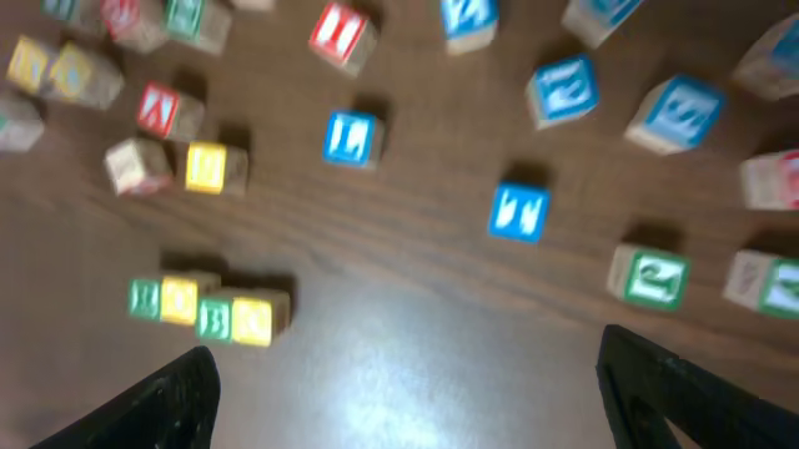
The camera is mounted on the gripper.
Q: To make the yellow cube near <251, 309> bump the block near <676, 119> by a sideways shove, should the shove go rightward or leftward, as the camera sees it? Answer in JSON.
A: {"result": "rightward"}
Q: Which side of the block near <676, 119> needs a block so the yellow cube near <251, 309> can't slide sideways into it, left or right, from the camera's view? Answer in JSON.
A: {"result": "left"}
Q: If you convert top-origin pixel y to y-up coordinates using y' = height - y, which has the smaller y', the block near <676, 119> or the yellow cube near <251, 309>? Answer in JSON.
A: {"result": "the yellow cube"}
